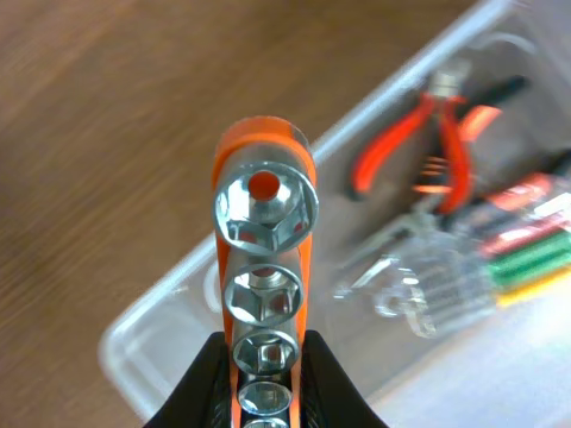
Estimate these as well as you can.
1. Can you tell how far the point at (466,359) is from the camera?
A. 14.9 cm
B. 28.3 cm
B
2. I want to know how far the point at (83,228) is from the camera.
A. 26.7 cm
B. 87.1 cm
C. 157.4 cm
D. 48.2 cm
A
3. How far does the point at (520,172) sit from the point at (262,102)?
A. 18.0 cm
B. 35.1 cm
A
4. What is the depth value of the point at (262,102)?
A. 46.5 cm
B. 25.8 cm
B
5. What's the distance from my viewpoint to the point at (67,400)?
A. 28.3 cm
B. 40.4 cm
A
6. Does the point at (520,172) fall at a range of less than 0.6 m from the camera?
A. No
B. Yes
B
